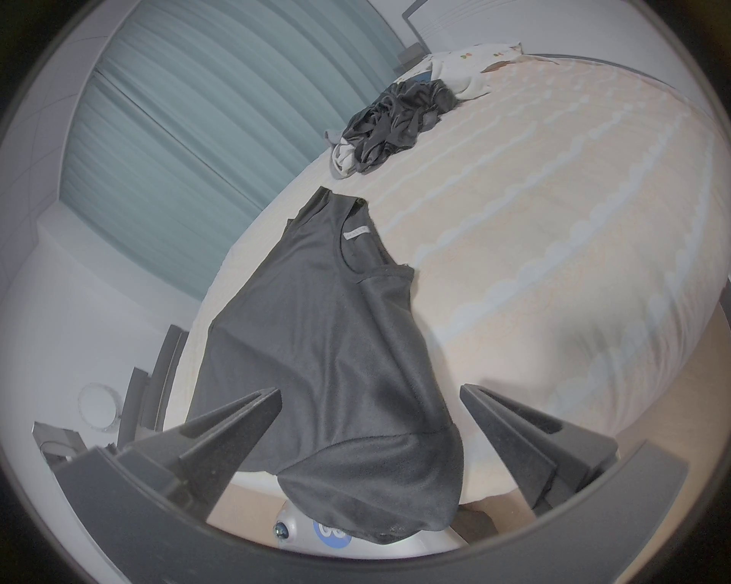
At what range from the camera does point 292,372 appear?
20.0cm

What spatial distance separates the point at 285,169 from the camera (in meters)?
1.361

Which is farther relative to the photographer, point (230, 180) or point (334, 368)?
point (230, 180)

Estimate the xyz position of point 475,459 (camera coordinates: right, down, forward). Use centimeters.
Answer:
(6.4, 9.6, 8.3)

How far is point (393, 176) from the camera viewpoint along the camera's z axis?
0.982 feet

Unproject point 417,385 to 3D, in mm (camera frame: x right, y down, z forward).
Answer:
(32, 56, 111)

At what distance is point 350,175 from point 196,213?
1852 mm

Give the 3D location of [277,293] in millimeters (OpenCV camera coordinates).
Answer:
(-151, 2, 325)

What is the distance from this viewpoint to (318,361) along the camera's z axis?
18.6 cm

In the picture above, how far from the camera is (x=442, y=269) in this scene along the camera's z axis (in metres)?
0.160

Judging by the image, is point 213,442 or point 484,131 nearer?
point 213,442

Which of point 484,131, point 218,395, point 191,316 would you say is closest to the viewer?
point 484,131

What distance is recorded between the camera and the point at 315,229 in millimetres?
352

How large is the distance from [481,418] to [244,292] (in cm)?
52.5

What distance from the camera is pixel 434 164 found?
0.816 feet

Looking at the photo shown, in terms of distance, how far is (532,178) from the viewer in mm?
140

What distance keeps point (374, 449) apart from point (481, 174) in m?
0.281

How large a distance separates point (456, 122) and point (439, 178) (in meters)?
0.203

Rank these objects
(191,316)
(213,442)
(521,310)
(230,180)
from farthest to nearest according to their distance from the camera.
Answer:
(191,316)
(230,180)
(521,310)
(213,442)

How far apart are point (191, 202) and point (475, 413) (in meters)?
2.204

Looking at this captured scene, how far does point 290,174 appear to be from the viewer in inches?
55.02

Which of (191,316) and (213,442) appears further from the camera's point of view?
(191,316)

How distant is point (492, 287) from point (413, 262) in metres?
0.078
